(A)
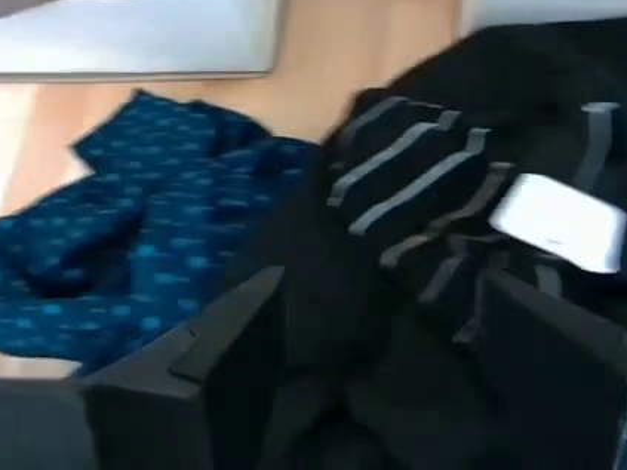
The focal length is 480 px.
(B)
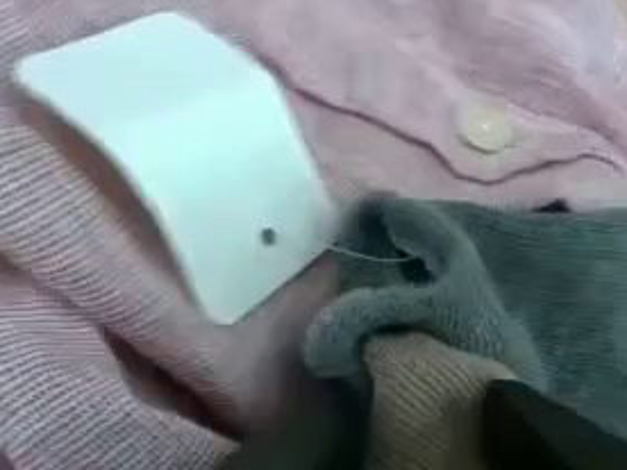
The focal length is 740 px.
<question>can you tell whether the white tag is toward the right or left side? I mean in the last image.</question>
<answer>Left.</answer>
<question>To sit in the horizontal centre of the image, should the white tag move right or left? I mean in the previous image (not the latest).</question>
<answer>Left.</answer>
